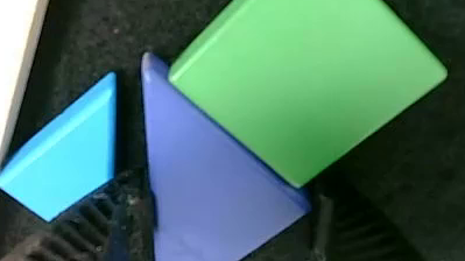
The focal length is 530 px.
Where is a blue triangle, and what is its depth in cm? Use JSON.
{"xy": [65, 162], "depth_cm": 11.0}
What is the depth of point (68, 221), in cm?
10.5
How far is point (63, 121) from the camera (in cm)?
10.6
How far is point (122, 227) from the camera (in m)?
0.110
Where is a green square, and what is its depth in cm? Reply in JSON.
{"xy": [305, 64], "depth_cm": 9.1}
